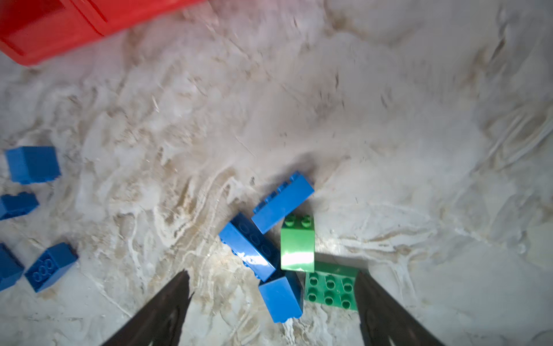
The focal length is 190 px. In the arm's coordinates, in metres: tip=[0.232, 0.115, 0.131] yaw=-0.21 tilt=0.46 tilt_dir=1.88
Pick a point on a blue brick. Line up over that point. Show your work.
Blue brick: at (258, 254)
Where the gripper would land: (294, 218)
Gap right in the picture ≈ -0.033 m
Gap up in the picture ≈ -0.033 m
Picture right, in the arm's axes = (cos(yaw), sin(yaw)) = (cos(-0.21), sin(-0.21)) = (0.978, -0.208)
Picture up, in the arm's axes = (-sin(yaw), cos(yaw)) = (0.208, 0.978)
Move = gap right × picture right + gap up × picture up = -0.033 × (0.978, -0.208) + (-0.033) × (0.208, 0.978) = (-0.039, -0.025) m
New position = tip + move = (0.232, 0.115) + (-0.039, -0.025) = (0.193, 0.090) m
Distance to move = √((-0.039)² + (-0.025)²) = 0.046 m
Lined up before moving (within 0.02 m)? 0.046 ≥ 0.02, so no
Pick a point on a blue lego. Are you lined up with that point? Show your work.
Blue lego: at (294, 191)
Where the gripper would land: (294, 218)
Gap right in the picture ≈ 0.002 m
Gap up in the picture ≈ 0.027 m
Picture right, in the arm's axes = (cos(yaw), sin(yaw)) = (cos(-0.21), sin(-0.21)) = (0.978, -0.208)
Picture up, in the arm's axes = (-sin(yaw), cos(yaw)) = (0.208, 0.978)
Move = gap right × picture right + gap up × picture up = 0.002 × (0.978, -0.208) + 0.027 × (0.208, 0.978) = (0.008, 0.026) m
New position = tip + move = (0.232, 0.115) + (0.008, 0.026) = (0.240, 0.141) m
Distance to move = √(0.008² + 0.026²) = 0.027 m
Lined up (within 0.02 m)? 0.027 ≥ 0.02, so no
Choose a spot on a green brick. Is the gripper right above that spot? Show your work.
Green brick: at (298, 227)
Where the gripper would land: (294, 218)
Gap right in the picture ≈ 0.005 m
Gap up in the picture ≈ -0.006 m
Picture right, in the arm's axes = (cos(yaw), sin(yaw)) = (cos(-0.21), sin(-0.21)) = (0.978, -0.208)
Picture up, in the arm's axes = (-sin(yaw), cos(yaw)) = (0.208, 0.978)
Move = gap right × picture right + gap up × picture up = 0.005 × (0.978, -0.208) + (-0.006) × (0.208, 0.978) = (0.004, -0.007) m
New position = tip + move = (0.232, 0.115) + (0.004, -0.007) = (0.236, 0.108) m
Distance to move = √(0.004² + (-0.007)²) = 0.008 m
Lined up (within 0.02 m)? 0.008 < 0.02, so yes
